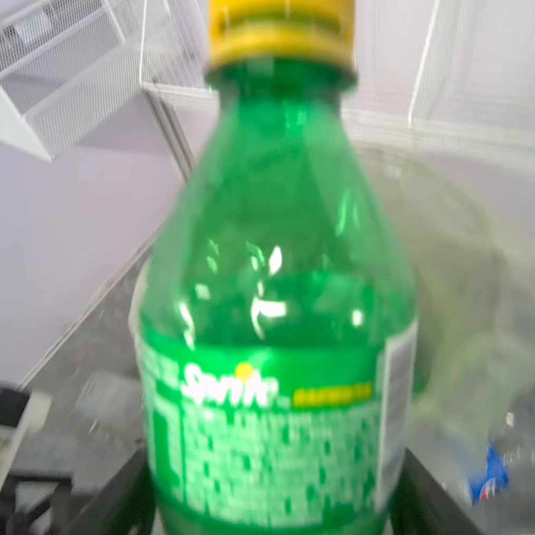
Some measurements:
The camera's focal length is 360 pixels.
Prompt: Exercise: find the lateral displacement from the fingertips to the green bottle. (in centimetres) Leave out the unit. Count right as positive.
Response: -0.6

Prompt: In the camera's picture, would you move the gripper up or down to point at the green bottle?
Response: up

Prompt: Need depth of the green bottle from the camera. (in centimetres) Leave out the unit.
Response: 6.6

